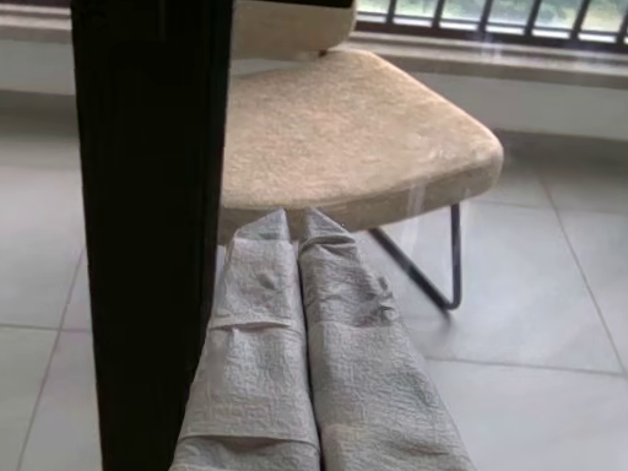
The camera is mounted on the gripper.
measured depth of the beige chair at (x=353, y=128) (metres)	1.59
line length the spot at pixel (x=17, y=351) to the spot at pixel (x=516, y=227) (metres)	1.22
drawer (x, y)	can't see any drawer
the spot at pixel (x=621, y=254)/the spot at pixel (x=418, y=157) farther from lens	spot at pixel (x=621, y=254)
